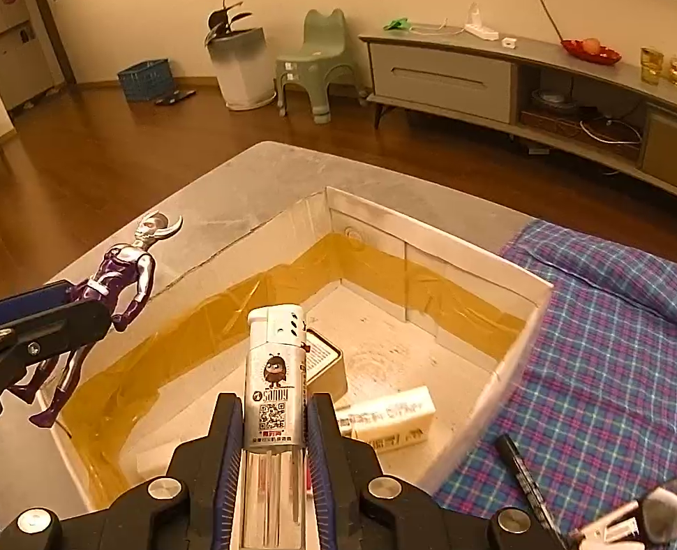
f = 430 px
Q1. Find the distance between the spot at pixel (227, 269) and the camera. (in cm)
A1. 36.3

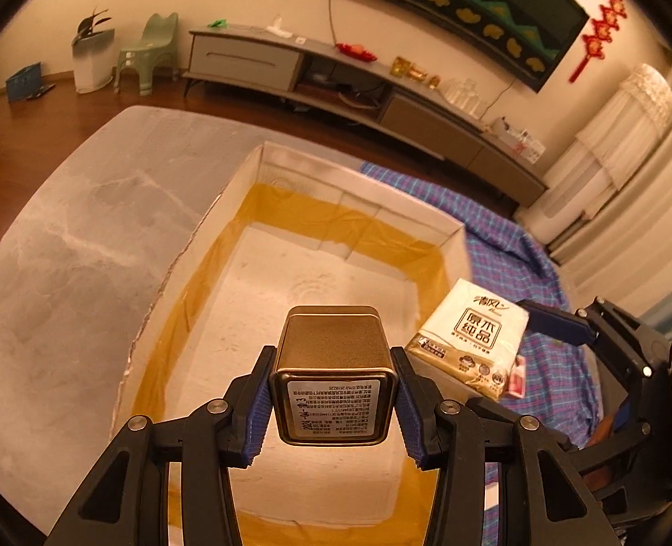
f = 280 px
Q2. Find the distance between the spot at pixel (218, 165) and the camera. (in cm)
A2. 38.0

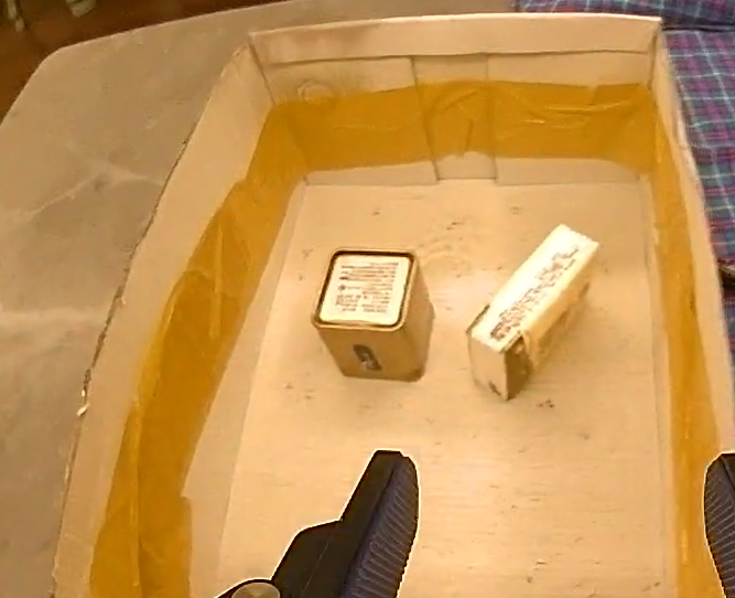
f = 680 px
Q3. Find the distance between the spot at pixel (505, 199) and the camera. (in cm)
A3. 41.2

